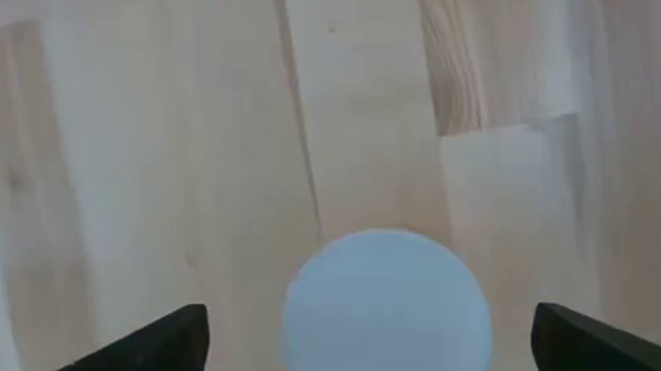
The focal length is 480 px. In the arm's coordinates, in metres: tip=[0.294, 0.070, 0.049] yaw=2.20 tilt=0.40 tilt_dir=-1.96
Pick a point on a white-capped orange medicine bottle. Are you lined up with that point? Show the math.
White-capped orange medicine bottle: at (386, 334)
Going straight down, the gripper lands at: (375, 324)
Gap right in the picture ≈ 0.004 m
Gap up in the picture ≈ 0.000 m
Picture right, in the arm's axes = (cos(yaw), sin(yaw)) = (cos(2.20), sin(2.20)) = (-0.589, 0.808)
Picture up, in the arm's axes = (-sin(yaw), cos(yaw)) = (-0.808, -0.589)
Move = gap right × picture right + gap up × picture up = 0.004 × (-0.589, 0.808) + 0.000 × (-0.808, -0.589) = (-0.002, 0.003) m
Target = tip + move = (0.294, 0.070) + (-0.002, 0.003) = (0.292, 0.073) m
Length of the move = √((-0.002)² + 0.003²) = 0.004 m
Lined up (within 0.02 m)? 0.004 < 0.02, so yes
